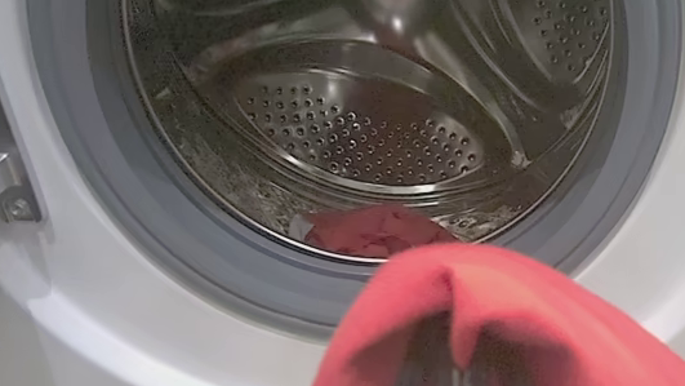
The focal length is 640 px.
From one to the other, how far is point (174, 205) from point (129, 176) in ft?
0.124

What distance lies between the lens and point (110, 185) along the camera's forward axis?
15.22 inches

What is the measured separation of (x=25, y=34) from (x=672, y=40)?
0.321 metres

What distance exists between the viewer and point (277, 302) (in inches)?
16.64

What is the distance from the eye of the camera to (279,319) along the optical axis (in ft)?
1.393

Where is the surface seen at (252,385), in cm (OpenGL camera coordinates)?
(-6.2, -13.4, -45.4)

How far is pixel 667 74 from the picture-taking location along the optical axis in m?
0.311

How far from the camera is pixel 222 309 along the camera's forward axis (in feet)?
1.399

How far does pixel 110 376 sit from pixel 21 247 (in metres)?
0.097

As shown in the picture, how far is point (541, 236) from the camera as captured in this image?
38.1 cm

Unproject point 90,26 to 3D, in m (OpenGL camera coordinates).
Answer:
(-0.121, 0.081, -0.349)

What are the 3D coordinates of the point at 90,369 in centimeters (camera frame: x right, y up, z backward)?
(-15.8, -11.4, -43.6)

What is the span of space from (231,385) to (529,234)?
9.09 inches

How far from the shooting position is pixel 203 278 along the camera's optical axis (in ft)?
1.358

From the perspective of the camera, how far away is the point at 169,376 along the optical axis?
44.9cm

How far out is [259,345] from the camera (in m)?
0.437
